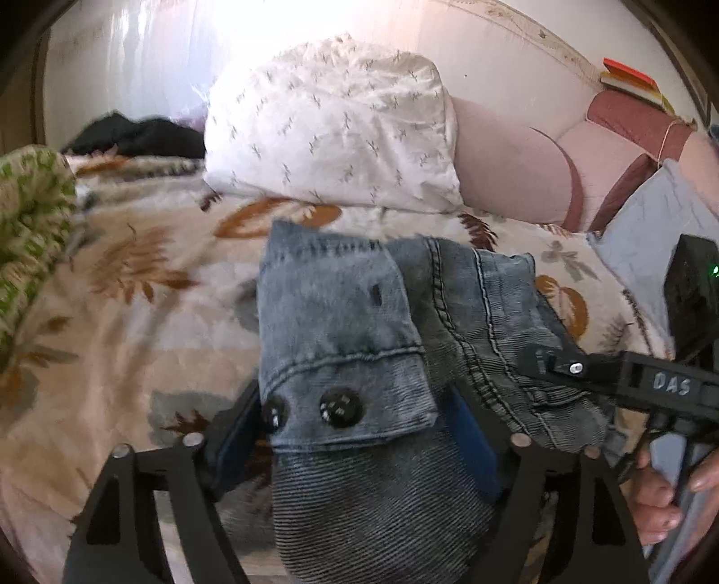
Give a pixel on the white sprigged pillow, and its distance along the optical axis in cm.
(331, 126), 29.2cm
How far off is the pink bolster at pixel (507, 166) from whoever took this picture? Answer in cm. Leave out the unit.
42.3
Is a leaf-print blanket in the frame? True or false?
true
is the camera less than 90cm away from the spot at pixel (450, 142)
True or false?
true
